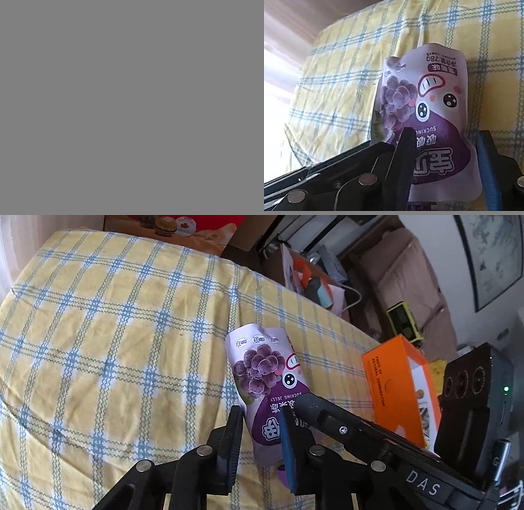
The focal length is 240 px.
true distance the spot at column 312, row 114 to the spot at column 266, row 74: 18.7cm
the spot at column 312, row 114/the spot at column 486, row 58 farther from lens: The spot at column 312, row 114
the spot at column 295, row 16 / the spot at column 486, row 58 distance: 32.5cm
range to the spot at column 295, row 16: 35.5cm
